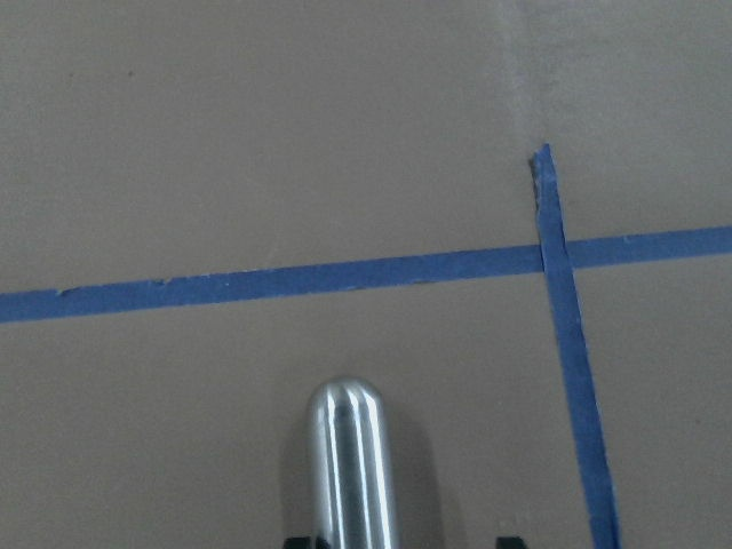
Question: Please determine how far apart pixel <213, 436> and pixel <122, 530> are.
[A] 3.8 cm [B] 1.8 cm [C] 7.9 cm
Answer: [A] 3.8 cm

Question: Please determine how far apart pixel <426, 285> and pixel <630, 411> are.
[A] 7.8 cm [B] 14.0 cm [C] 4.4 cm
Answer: [A] 7.8 cm

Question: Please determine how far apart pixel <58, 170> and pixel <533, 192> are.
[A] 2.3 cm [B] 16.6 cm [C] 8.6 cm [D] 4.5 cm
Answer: [B] 16.6 cm

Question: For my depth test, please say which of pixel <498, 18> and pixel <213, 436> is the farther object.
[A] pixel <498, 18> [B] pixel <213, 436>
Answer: [A] pixel <498, 18>

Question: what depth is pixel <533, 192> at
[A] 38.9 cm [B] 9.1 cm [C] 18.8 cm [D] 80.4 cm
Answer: [C] 18.8 cm

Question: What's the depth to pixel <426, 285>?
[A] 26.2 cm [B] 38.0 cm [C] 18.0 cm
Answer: [C] 18.0 cm

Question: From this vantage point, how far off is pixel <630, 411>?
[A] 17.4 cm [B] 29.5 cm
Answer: [A] 17.4 cm

